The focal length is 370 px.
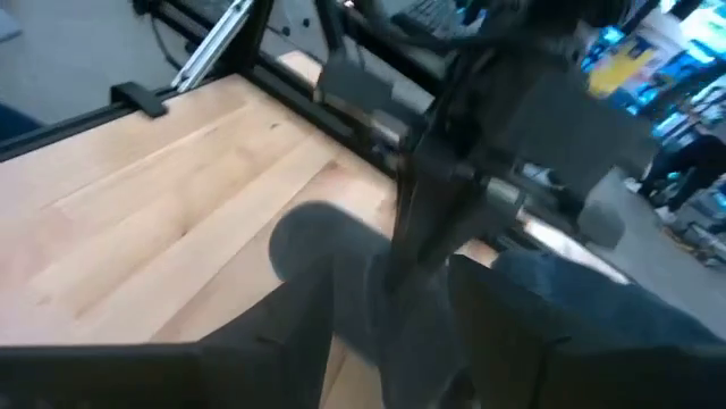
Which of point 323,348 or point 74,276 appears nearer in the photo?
point 323,348

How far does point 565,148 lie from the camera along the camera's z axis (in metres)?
0.144

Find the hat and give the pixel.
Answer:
(323, 245)

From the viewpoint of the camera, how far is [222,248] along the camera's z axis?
0.348 m

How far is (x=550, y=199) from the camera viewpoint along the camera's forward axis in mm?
198

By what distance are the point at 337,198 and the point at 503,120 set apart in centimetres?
32.7

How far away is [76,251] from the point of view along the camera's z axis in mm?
288

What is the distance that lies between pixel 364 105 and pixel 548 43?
0.294 feet

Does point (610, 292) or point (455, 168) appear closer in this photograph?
point (455, 168)

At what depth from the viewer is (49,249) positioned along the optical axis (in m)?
0.280

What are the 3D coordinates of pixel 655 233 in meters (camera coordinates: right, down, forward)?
(2.433, 0.219, 2.995)

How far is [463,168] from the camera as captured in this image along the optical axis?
184mm

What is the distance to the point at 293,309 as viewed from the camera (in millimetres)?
69

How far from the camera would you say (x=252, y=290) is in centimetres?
33.3

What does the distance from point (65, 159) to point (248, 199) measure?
168 mm

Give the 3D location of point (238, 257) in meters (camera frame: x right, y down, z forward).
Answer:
(-0.115, 0.048, 0.350)

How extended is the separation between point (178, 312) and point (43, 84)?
29.2cm

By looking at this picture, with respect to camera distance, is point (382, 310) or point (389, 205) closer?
point (382, 310)
